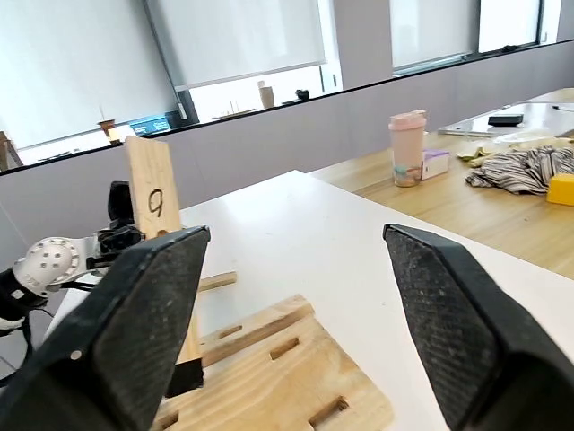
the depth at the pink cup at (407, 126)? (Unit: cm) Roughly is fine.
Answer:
67 cm.
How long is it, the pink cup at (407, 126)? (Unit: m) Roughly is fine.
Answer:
0.18 m.
